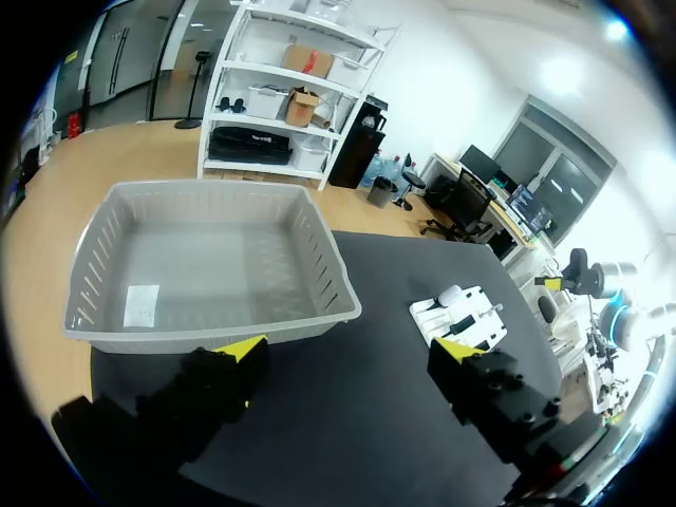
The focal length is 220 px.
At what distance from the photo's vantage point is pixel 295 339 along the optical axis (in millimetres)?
256

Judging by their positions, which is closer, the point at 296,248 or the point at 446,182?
the point at 296,248

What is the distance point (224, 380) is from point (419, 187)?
2.600 metres

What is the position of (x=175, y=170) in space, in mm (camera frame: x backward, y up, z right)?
(-1373, 753, -1478)

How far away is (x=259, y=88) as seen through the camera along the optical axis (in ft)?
3.741

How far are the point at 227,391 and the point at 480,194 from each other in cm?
219.4

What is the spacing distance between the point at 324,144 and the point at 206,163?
1.097 meters

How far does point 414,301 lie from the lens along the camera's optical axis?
0.393m

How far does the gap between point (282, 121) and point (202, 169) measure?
757 mm

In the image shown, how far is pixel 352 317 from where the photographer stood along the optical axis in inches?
8.89

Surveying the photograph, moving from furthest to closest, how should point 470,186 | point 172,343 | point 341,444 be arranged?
point 470,186
point 341,444
point 172,343

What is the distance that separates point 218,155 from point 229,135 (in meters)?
0.191

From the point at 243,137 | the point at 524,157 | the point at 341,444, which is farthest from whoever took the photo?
the point at 524,157

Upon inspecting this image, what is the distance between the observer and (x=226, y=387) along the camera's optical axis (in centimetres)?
6.1

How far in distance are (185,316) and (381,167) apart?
2.503 m

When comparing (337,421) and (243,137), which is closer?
(337,421)

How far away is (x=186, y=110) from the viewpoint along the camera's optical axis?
1.941 m

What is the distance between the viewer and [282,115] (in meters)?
1.424

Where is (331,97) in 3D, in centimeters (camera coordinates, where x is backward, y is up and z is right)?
(-173.6, 155.0, -16.3)

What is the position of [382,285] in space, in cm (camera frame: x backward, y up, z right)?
(-38.7, -4.8, 6.1)

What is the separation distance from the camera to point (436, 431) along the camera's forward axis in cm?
22.4

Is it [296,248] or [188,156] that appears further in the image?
[188,156]

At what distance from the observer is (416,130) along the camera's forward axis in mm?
2227
